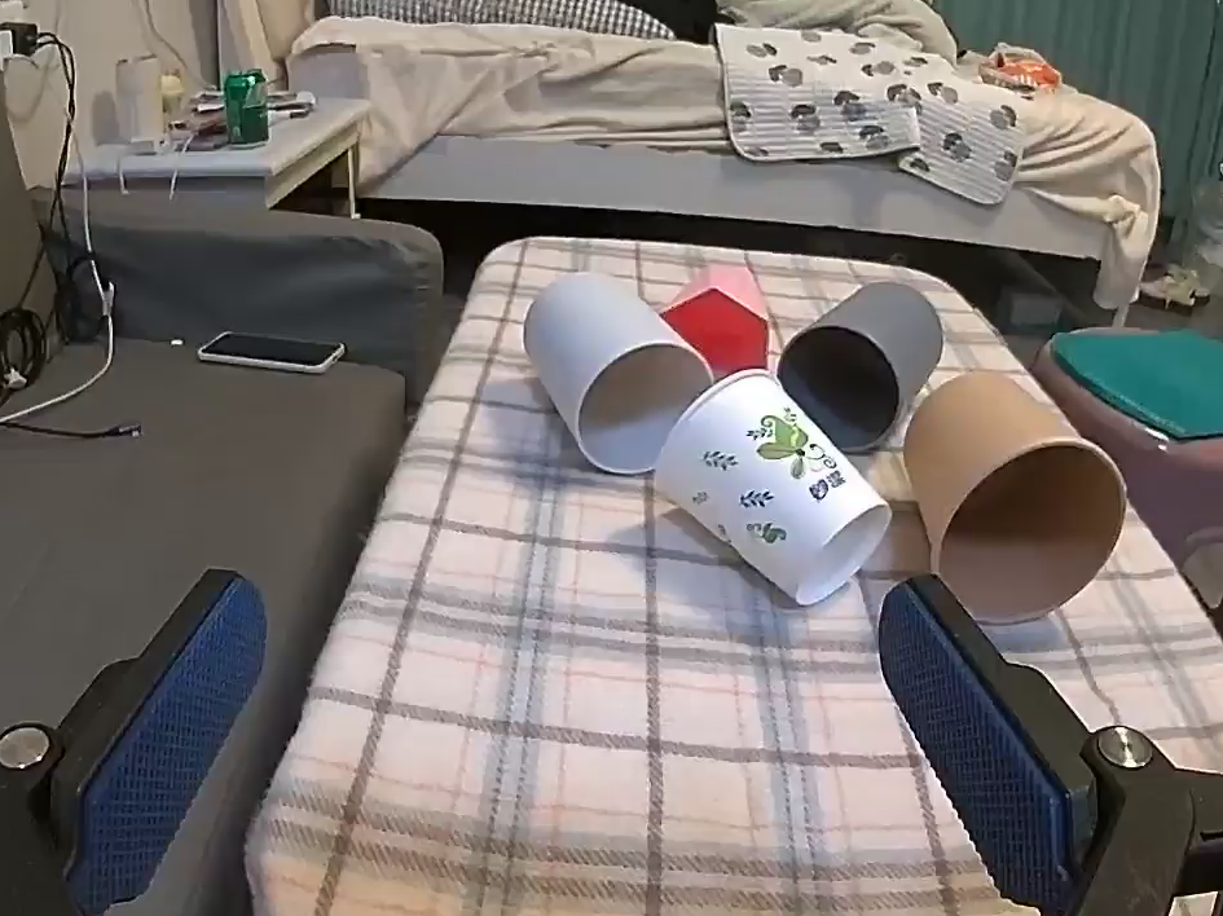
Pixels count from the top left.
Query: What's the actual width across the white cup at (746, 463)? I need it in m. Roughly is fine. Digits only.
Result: 0.06
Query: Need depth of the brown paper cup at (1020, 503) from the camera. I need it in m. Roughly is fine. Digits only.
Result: 0.34
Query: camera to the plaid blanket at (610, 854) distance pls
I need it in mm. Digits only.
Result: 206
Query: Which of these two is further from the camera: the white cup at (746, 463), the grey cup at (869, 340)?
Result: grey cup
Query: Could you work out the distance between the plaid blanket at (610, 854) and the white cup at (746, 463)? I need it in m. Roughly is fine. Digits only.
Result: 0.16
